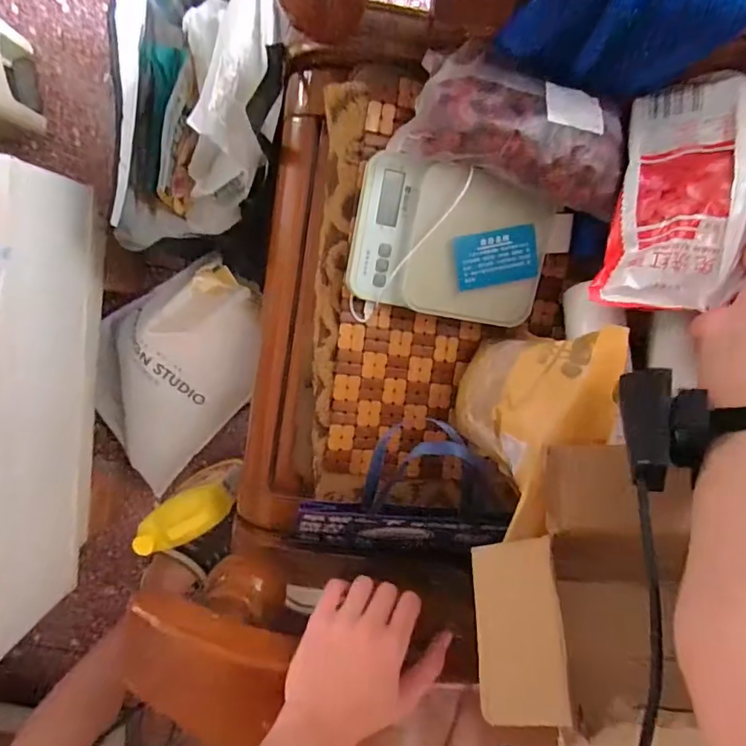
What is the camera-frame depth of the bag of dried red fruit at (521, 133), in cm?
44.8
